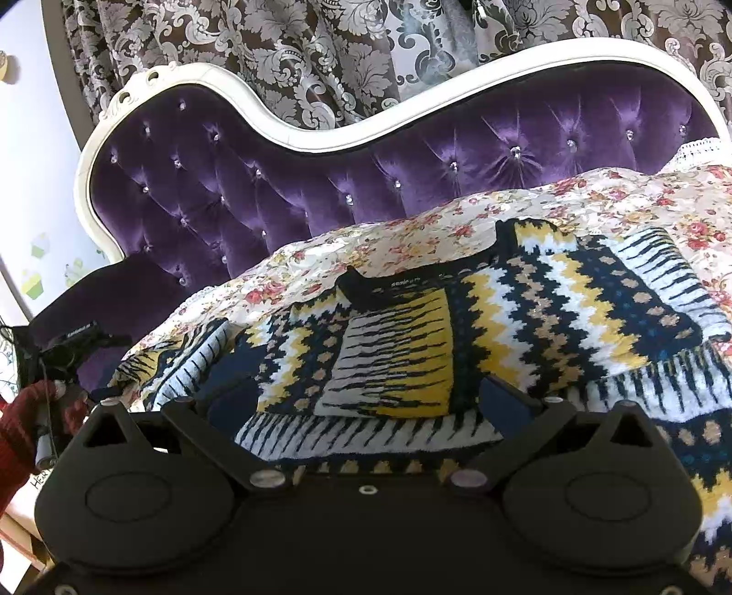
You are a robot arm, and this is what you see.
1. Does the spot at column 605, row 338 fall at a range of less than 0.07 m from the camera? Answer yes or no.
No
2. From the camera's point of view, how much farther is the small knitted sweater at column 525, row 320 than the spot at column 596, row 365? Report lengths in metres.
0.048
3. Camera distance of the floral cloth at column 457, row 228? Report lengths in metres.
0.389
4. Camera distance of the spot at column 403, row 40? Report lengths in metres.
0.398
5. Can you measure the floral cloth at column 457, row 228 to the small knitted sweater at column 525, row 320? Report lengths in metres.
0.221
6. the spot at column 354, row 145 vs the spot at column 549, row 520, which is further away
spot at column 354, row 145
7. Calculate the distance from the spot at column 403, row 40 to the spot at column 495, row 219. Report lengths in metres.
0.309
